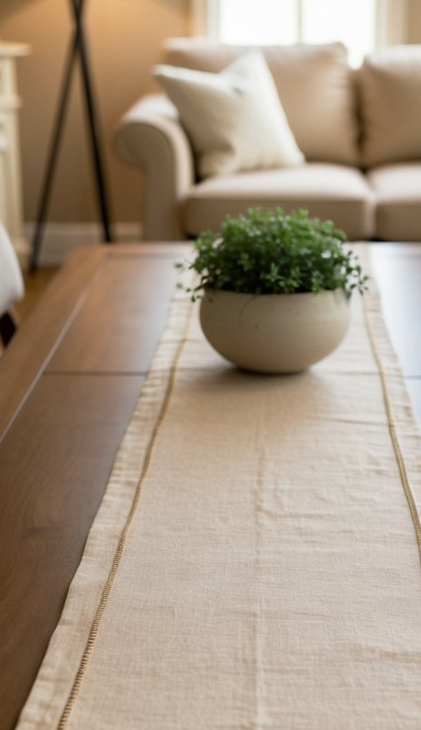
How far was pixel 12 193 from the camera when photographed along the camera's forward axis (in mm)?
5068

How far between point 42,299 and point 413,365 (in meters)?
0.73

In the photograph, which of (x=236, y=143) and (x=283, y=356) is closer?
(x=283, y=356)

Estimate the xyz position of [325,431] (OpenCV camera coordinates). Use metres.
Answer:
(0.15, 0.09, 1.56)

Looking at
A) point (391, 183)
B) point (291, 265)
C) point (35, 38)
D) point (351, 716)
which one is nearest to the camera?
point (351, 716)

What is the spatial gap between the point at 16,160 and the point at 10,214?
23 cm

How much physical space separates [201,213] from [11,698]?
328 centimetres

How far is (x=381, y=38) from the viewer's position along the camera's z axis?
17.4 ft

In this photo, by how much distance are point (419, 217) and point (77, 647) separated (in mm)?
3312

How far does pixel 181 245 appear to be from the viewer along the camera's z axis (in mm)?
2693

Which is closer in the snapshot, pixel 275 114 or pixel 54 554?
pixel 54 554

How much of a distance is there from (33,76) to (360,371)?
3.90 meters

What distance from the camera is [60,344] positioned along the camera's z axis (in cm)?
196

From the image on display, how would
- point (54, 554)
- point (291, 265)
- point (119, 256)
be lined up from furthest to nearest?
point (119, 256) → point (291, 265) → point (54, 554)

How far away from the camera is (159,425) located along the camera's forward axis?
1.59 metres

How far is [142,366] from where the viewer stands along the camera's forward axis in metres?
1.85

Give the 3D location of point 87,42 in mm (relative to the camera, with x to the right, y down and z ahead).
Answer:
(-526, -1382, 5294)

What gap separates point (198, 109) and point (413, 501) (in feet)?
10.4

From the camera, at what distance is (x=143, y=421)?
1603 millimetres

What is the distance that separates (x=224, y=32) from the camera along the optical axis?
5.38 metres

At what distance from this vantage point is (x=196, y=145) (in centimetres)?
441

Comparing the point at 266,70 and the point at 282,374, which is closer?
the point at 282,374

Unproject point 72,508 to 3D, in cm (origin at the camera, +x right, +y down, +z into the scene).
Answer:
(-15, 16, 135)
